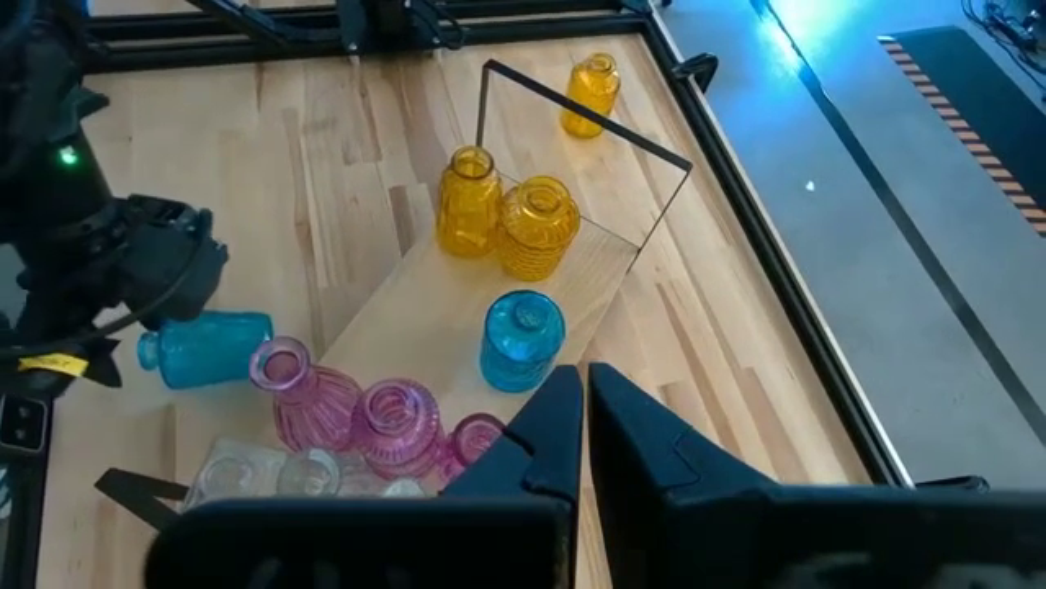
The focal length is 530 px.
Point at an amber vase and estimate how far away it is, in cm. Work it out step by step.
Location: (469, 182)
Opposite edges: (440, 198), (497, 204)
Apparent size = √((497 - 440)² + (204 - 198)²) = 57 px
Actual size ≈ 5.0 cm
Depth = focal length · actual size / apparent size = 530 · 5.0 / 57 = 46.5 cm
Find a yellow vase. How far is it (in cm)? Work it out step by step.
Location: (540, 218)
Opposite edges: (499, 229), (577, 229)
Apparent size = 577 - 499 = 78 px
Actual size ≈ 6.9 cm
Depth = focal length · actual size / apparent size = 530 · 6.9 / 78 = 46.9 cm
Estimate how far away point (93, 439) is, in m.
0.449
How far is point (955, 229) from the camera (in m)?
1.882
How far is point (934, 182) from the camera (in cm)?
197.5
